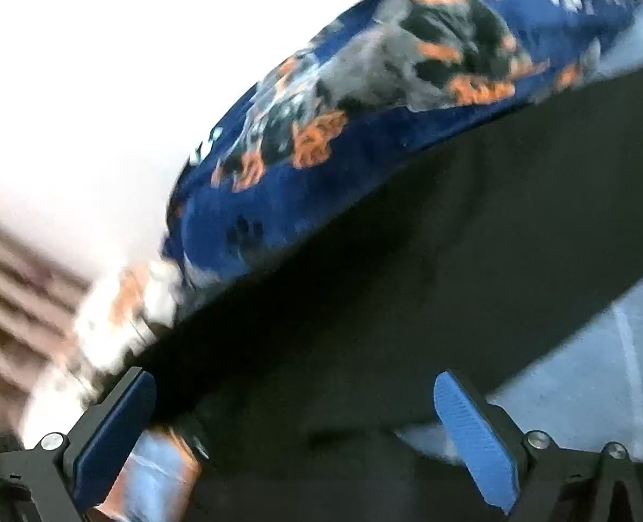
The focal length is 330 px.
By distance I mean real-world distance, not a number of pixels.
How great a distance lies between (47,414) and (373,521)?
77.4 cm

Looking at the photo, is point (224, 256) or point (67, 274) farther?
point (67, 274)

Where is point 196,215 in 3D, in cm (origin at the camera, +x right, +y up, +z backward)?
(-18.1, 6.8, -45.5)

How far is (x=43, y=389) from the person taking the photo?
0.553m

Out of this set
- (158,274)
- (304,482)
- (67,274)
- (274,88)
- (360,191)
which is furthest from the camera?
(67,274)

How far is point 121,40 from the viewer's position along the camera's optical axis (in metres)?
0.351

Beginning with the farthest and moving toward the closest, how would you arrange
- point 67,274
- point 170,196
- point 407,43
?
point 67,274
point 170,196
point 407,43

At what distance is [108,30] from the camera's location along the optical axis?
1.092ft

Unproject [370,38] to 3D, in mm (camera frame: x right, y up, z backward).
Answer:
(55, 228, -280)

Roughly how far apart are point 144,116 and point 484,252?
54.5cm

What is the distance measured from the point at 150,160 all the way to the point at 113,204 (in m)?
0.185

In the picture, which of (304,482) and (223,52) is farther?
(223,52)

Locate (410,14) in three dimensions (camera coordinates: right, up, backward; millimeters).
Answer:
(91, 239, -246)

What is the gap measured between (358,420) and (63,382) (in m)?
0.734

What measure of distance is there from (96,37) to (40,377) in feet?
2.975

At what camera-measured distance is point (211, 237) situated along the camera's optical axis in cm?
43.3

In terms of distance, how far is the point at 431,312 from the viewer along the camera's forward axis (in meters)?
0.244

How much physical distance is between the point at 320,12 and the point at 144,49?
0.267m

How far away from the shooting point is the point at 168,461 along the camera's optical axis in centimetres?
37.8

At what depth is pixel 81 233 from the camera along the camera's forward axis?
717 millimetres

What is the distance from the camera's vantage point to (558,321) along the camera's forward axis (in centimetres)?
17.0

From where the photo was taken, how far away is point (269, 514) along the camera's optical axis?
0.700 feet

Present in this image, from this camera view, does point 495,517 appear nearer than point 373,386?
Yes
